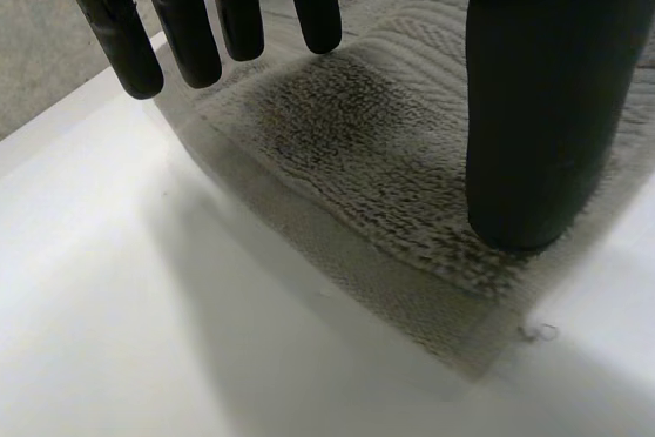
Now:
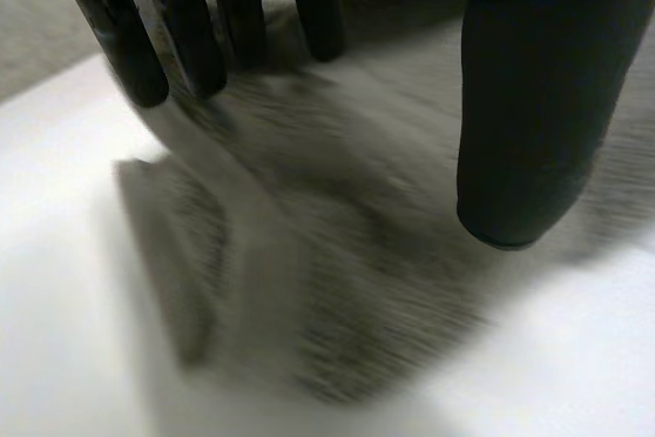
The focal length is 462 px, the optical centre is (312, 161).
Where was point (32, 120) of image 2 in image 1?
[55, 130]
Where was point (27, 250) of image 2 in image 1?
[47, 240]
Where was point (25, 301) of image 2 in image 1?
[44, 281]
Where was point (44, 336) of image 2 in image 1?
[59, 308]
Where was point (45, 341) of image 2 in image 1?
[60, 312]
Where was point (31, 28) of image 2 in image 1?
[48, 48]
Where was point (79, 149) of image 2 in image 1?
[93, 149]
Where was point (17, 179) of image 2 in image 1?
[40, 182]
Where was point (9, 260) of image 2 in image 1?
[33, 249]
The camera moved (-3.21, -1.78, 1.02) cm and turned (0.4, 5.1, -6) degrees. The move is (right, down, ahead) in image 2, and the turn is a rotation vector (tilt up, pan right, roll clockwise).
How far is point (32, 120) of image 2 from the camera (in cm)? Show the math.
Same point in image 1: (55, 130)
Lens distortion: small
Without the rotation = (55, 130) rotated by (-0.4, -5.1, 6) degrees = (3, 101)
Disparity in x = 3 - 32 = -29 px
Pixels from centre = 3 - 312 = -309 px
Depth = (focal length * move right - pixels from centre * move ahead) / disparity = (462 * (-3.21) - (-309) * 1.02) / (-29) = (-1483.02 - (-315.18)) / (-29) = -1167.84 / (-29) = 40.3 cm
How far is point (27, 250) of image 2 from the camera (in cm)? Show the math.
Same point in image 1: (47, 240)
Lens distortion: small
Without the rotation = (47, 240) rotated by (-0.4, -5.1, 6) degrees = (-19, 216)
Disparity in x = -19 - 27 = -46 px
Pixels from centre = -19 - 312 = -331 px
Depth = (focal length * move right - pixels from centre * move ahead) / disparity = (462 * (-3.21) - (-331) * 1.02) / (-46) = (-1483.02 - (-337.62)) / (-46) = -1145.4 / (-46) = 24.9 cm
